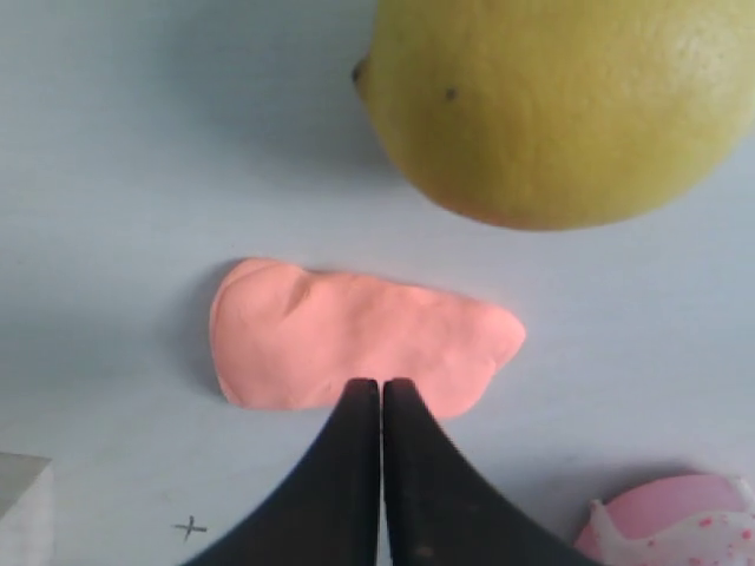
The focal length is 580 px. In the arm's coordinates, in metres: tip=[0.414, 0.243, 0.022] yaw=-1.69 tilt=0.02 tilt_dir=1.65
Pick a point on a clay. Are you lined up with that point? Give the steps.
Clay: at (295, 330)
Spot straight below the gripper: (383, 344)
Gap right in the picture ≈ -0.024 m
Gap up in the picture ≈ 0.003 m
Picture right, in the arm's axes = (cos(yaw), sin(yaw)) = (cos(-1.69), sin(-1.69)) = (-0.119, -0.993)
Picture up, in the arm's axes = (-sin(yaw), cos(yaw)) = (0.993, -0.119)
Move = gap right · picture right + gap up · picture up = -0.024 · (-0.119, -0.993) + 0.003 · (0.993, -0.119) = (0.006, 0.023) m
Target = tip + move = (0.414, 0.243) + (0.006, 0.023) = (0.420, 0.266) m
Length of the move = √(0.006² + 0.023²) = 0.024 m
Lined up (within 0.02 m)? 0.024 ≥ 0.02, so no
